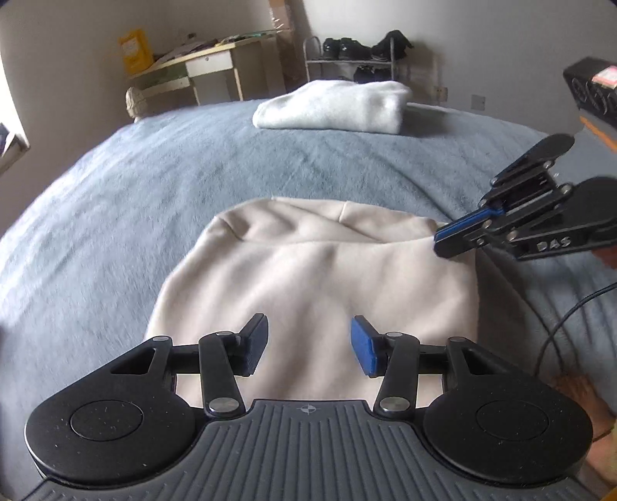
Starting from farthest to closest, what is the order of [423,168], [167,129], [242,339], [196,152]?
[167,129], [196,152], [423,168], [242,339]

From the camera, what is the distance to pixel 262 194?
0.378 metres

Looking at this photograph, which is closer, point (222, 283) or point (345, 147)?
point (222, 283)

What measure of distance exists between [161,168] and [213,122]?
8.87 inches

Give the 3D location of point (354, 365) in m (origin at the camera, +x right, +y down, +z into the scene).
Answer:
(0.028, 0.071, 0.174)

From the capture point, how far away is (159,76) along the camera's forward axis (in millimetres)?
1215

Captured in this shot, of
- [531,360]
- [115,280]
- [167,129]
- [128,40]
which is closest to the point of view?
[531,360]

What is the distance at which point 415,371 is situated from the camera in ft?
0.254

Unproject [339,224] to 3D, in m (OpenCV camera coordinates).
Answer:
(0.028, -0.027, 0.268)

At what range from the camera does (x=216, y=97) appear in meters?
1.297

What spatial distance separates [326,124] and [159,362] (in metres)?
0.501

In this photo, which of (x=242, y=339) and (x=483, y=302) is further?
(x=483, y=302)

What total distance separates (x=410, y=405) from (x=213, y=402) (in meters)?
0.050

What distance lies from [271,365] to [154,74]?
1.717 metres

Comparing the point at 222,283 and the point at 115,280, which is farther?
the point at 115,280

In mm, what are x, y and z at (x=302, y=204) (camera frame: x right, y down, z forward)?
(-8, -53, 303)

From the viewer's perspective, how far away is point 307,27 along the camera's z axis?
4.039ft

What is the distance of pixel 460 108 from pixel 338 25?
809 mm

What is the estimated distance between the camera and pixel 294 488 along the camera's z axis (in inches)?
1.53

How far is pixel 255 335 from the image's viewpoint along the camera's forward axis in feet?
0.387

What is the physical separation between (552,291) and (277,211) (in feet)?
0.985

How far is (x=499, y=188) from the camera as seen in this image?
171 millimetres

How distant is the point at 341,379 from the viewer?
169 millimetres
